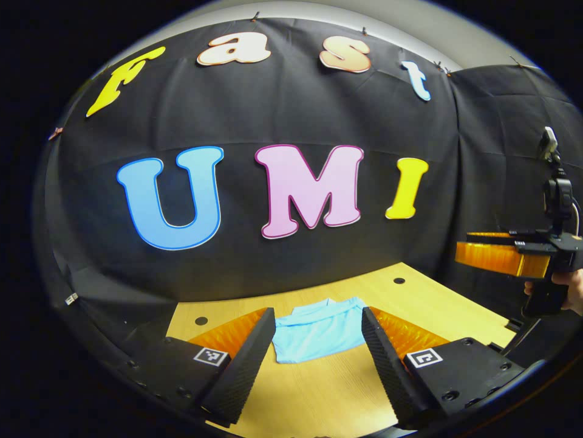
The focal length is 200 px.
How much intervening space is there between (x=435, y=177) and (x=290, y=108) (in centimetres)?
69.9

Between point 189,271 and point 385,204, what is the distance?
2.496 feet

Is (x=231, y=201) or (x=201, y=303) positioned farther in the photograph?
(x=201, y=303)

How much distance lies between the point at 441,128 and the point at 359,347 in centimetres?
105.4

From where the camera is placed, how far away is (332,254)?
0.706 m

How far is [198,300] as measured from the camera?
64.8cm

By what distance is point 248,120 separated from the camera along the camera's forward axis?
1.524ft

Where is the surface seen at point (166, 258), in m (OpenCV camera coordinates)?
(-0.418, 0.141, 0.534)

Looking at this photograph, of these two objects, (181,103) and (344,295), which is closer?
(181,103)

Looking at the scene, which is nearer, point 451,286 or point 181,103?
point 181,103

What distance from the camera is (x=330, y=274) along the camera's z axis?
2.459 ft

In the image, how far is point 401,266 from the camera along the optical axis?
84.7 cm

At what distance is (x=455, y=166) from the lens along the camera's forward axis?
0.687 m

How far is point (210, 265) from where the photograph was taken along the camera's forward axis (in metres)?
0.594

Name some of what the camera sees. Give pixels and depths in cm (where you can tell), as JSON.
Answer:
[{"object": "light blue shirt", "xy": [318, 333], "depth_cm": 50.9}, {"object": "wooden table", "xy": [321, 389]}]

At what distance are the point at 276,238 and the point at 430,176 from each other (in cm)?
71.6

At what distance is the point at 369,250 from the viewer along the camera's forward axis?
0.746m

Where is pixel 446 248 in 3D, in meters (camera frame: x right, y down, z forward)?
(0.830, 0.180, 0.798)
